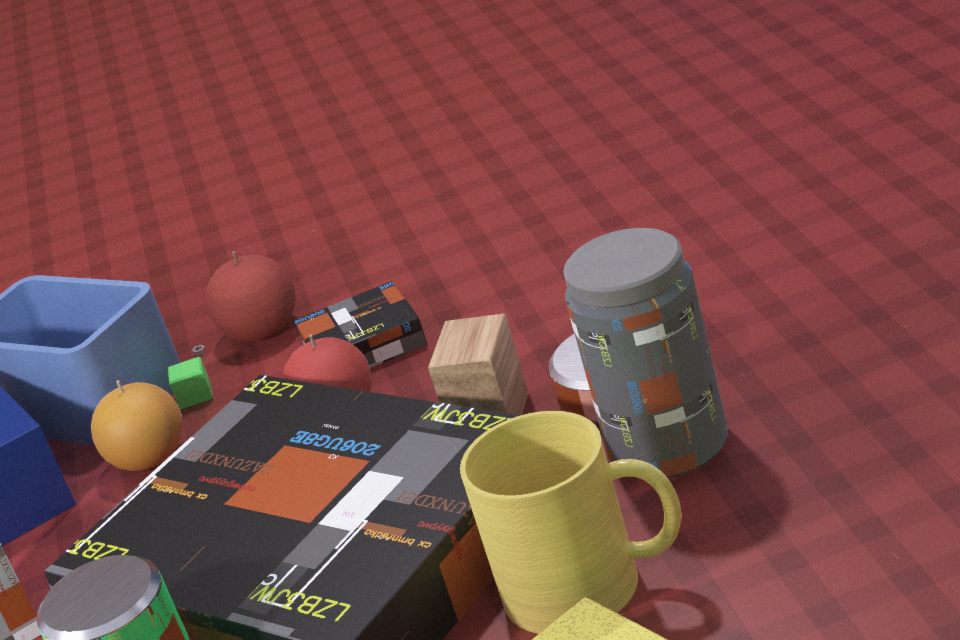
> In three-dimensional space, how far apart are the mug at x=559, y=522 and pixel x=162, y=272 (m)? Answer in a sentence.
As the crow flies, the mug at x=559, y=522 to pixel x=162, y=272 is 0.71 m.
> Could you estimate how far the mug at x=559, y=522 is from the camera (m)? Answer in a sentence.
From the lens, the mug at x=559, y=522 is about 1.00 m away.
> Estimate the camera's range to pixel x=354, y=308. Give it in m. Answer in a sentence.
The distance from the camera to pixel x=354, y=308 comes out to 1.40 m.
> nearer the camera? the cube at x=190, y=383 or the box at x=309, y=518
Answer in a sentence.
Of the cube at x=190, y=383 and the box at x=309, y=518, the lower depth value goes to the box.
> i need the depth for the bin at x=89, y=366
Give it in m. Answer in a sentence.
Seen from the camera, the bin at x=89, y=366 lies at a depth of 1.34 m.
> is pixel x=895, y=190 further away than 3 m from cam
Nope.
